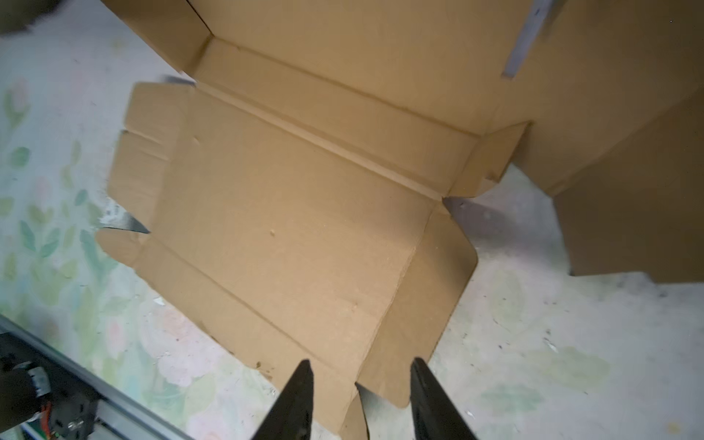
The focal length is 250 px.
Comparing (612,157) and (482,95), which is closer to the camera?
(612,157)

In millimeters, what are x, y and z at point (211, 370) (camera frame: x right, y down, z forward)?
(-156, 138, 263)

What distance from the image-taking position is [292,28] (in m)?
0.176

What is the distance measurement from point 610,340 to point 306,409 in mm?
212

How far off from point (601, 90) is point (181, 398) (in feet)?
1.354

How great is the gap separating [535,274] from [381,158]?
5.53 inches

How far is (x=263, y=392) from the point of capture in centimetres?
24.6

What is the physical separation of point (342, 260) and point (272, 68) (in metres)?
0.175

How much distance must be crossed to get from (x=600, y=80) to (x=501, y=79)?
0.040 m

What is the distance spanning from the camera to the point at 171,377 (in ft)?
0.912

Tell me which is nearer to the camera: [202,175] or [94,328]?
[202,175]

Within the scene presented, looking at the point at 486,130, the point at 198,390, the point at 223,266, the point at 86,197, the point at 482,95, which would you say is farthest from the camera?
the point at 86,197

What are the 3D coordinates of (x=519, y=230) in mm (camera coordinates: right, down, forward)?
(119, 0, 183)

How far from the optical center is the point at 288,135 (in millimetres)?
223

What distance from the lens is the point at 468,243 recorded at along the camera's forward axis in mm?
182

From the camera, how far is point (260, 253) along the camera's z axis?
0.764ft

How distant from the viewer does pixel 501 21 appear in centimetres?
10.6

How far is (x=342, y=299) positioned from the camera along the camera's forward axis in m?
0.212

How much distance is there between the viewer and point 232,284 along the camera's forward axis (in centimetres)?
24.2

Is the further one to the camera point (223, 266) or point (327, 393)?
point (223, 266)

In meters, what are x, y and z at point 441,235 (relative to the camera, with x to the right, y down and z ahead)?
(0.063, 0.004, 0.190)

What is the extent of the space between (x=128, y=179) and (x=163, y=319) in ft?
0.495

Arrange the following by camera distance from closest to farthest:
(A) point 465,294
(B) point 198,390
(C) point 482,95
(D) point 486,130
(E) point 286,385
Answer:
(E) point 286,385
(C) point 482,95
(D) point 486,130
(A) point 465,294
(B) point 198,390
